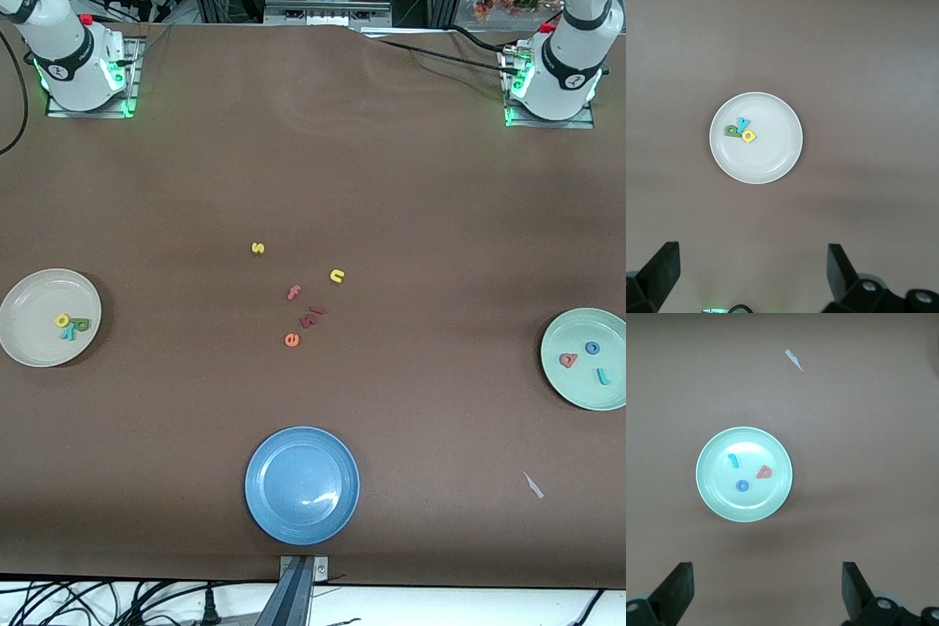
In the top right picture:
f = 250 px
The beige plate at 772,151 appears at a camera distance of 56.7 cm.
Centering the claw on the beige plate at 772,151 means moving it 1.5 cm to the right and 2.7 cm up.
